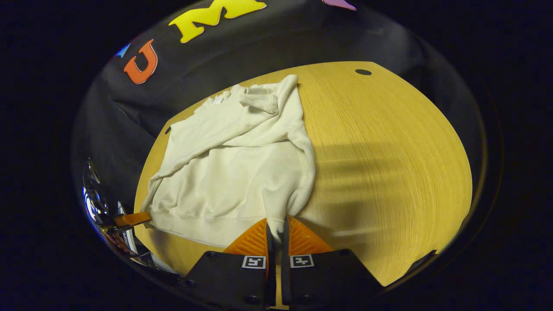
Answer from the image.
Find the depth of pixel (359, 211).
14.1cm.
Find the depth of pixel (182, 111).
57.6cm.
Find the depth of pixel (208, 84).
48.0cm.
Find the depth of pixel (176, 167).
27.0cm.
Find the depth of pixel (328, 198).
16.4cm.
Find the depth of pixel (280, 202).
15.6cm.
